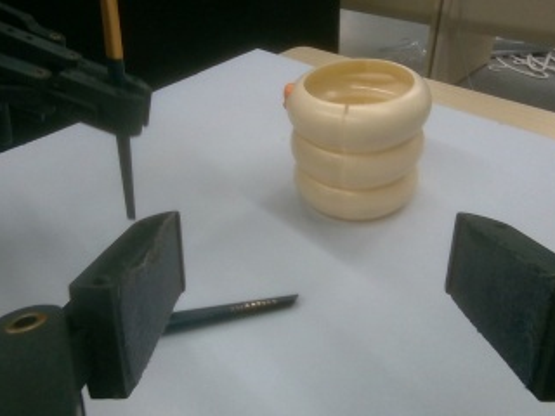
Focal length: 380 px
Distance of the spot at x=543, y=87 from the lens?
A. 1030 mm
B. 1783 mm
B. 1783 mm

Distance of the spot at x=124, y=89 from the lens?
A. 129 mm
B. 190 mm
B. 190 mm

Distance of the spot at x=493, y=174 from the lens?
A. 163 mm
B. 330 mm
B. 330 mm

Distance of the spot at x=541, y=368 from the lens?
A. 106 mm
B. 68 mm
B. 68 mm

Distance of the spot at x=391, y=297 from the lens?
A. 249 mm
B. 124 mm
A. 249 mm

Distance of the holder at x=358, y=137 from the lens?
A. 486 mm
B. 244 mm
B. 244 mm

